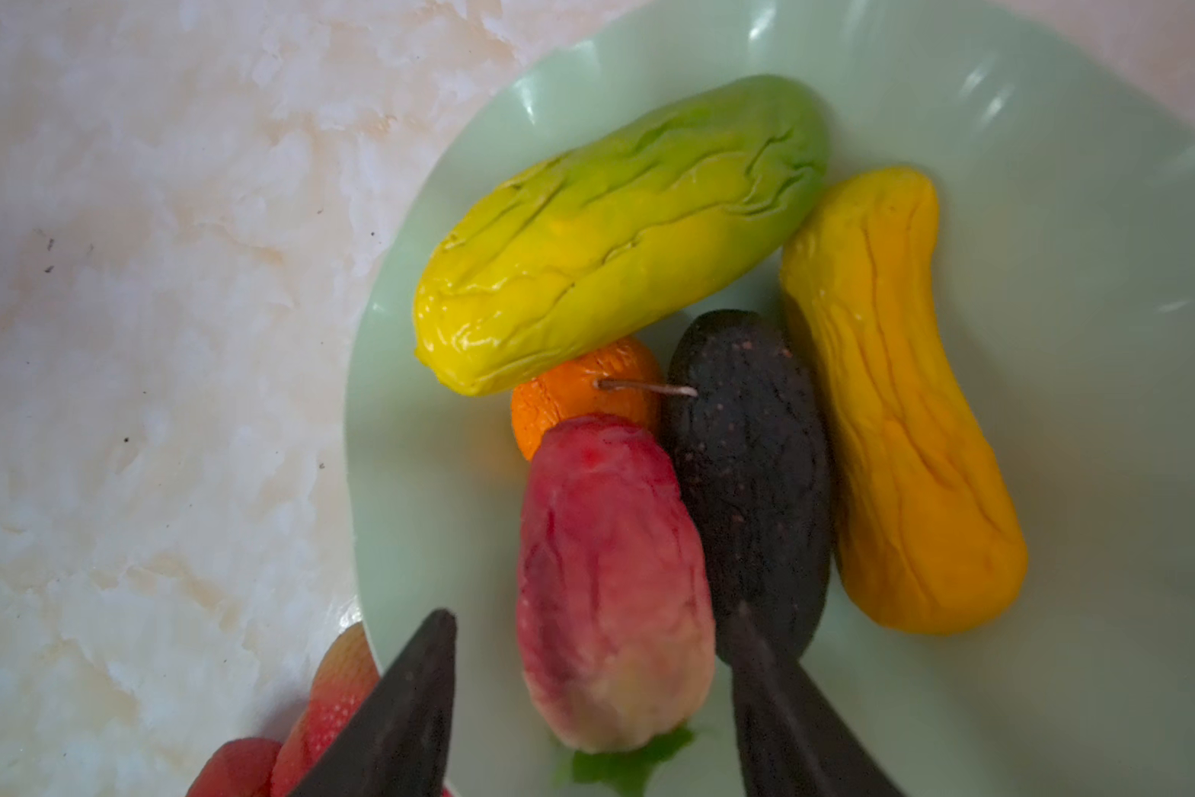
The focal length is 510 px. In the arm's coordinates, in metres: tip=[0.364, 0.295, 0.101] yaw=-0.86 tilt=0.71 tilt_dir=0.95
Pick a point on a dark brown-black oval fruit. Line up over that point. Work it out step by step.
Dark brown-black oval fruit: pixel (747, 444)
Going straight down, the gripper lands at: (595, 615)
Gap right in the image ≈ 0.035 m
Gap up in the image ≈ 0.033 m
Image right, in the arm's axes = (cos(yaw), sin(yaw)) = (cos(-0.86), sin(-0.86)) = (0.652, -0.758)
Image up, in the arm's axes = (-sin(yaw), cos(yaw)) = (0.758, 0.652)
Move = gap right · image right + gap up · image up = 0.035 · (0.652, -0.758) + 0.033 · (0.758, 0.652) = (0.048, -0.005) m
Goal = tip + move = (0.364, 0.295) + (0.048, -0.005) = (0.412, 0.290) m
Length of the move = √(0.048² + (-0.005)²) = 0.048 m
Lined up to begin with (within 0.02 m)? 0.048 ≥ 0.02, so no
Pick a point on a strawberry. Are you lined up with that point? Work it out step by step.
Strawberry: pixel (244, 761)
Going straight down, the gripper lands at: (595, 615)
Gap right in the image ≈ -0.127 m
Gap up in the image ≈ -0.060 m
Image right, in the arm's axes = (cos(yaw), sin(yaw)) = (cos(-0.86), sin(-0.86)) = (0.652, -0.758)
Image up, in the arm's axes = (-sin(yaw), cos(yaw)) = (0.758, 0.652)
Move = gap right · image right + gap up · image up = -0.127 · (0.652, -0.758) + (-0.060) · (0.758, 0.652) = (-0.128, 0.057) m
Goal = tip + move = (0.364, 0.295) + (-0.128, 0.057) = (0.236, 0.352) m
Length of the move = √((-0.128)² + 0.057²) = 0.140 m
Lined up (within 0.02 m)? 0.140 ≥ 0.02, so no
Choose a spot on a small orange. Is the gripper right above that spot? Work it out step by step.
Small orange: pixel (564, 393)
Going straight down, the gripper lands at: (595, 615)
Gap right in the image ≈ -0.014 m
Gap up in the image ≈ 0.048 m
Image right, in the arm's axes = (cos(yaw), sin(yaw)) = (cos(-0.86), sin(-0.86)) = (0.652, -0.758)
Image up, in the arm's axes = (-sin(yaw), cos(yaw)) = (0.758, 0.652)
Move = gap right · image right + gap up · image up = -0.014 · (0.652, -0.758) + 0.048 · (0.758, 0.652) = (0.027, 0.042) m
Goal = tip + move = (0.364, 0.295) + (0.027, 0.042) = (0.391, 0.337) m
Length of the move = √(0.027² + 0.042²) = 0.050 m
Lined up (within 0.02 m)? 0.050 ≥ 0.02, so no
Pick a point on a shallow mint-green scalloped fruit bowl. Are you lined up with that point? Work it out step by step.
Shallow mint-green scalloped fruit bowl: pixel (1128, 339)
Going straight down, the gripper lands at: (595, 615)
Gap right in the image ≈ 0.129 m
Gap up in the image ≈ 0.056 m
Image right, in the arm's axes = (cos(yaw), sin(yaw)) = (cos(-0.86), sin(-0.86)) = (0.652, -0.758)
Image up, in the arm's axes = (-sin(yaw), cos(yaw)) = (0.758, 0.652)
Move = gap right · image right + gap up · image up = 0.129 · (0.652, -0.758) + 0.056 · (0.758, 0.652) = (0.127, -0.061) m
Goal = tip + move = (0.364, 0.295) + (0.127, -0.061) = (0.491, 0.234) m
Length of the move = √(0.127² + (-0.061)²) = 0.141 m
Lined up (within 0.02 m)? 0.141 ≥ 0.02, so no
